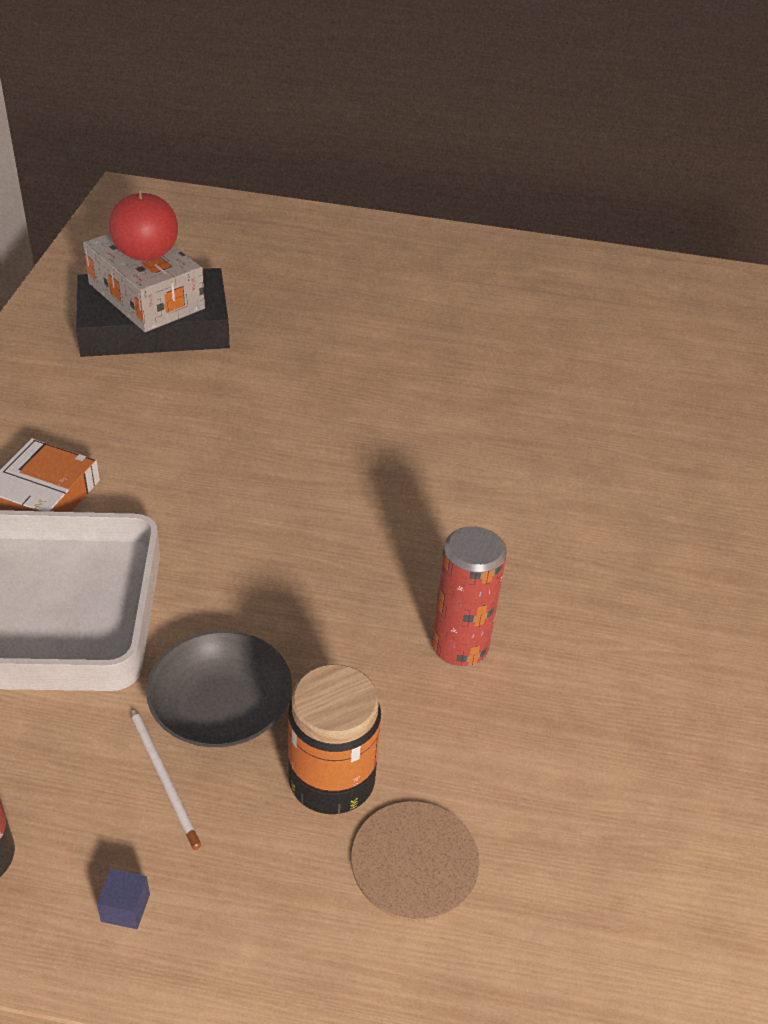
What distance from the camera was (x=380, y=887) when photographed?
87.9 cm

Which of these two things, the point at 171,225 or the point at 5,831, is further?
the point at 171,225

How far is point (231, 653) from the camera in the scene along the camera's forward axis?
1021 millimetres

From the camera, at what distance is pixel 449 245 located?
1.56 meters

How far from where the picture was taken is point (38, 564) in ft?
3.61

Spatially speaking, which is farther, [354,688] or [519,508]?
[519,508]

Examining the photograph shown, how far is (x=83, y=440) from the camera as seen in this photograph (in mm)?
1235

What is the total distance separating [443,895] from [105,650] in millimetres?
372

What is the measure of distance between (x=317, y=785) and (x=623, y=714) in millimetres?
291

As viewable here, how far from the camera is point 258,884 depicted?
0.88 meters

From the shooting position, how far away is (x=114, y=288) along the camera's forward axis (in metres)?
1.32

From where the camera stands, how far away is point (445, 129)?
143.09 inches

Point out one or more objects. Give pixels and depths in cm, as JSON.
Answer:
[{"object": "jar", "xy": [333, 739], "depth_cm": 85.3}, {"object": "can", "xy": [468, 595], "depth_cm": 97.1}]

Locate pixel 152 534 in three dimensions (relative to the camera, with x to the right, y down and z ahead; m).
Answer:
(-0.220, 0.021, 1.091)

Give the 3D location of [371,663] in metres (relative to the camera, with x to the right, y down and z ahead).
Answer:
(-0.011, 0.137, 1.039)

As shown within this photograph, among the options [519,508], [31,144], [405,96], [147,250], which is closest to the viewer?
[519,508]

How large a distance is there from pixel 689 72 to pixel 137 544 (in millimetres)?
3586

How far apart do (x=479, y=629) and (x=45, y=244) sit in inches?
93.89
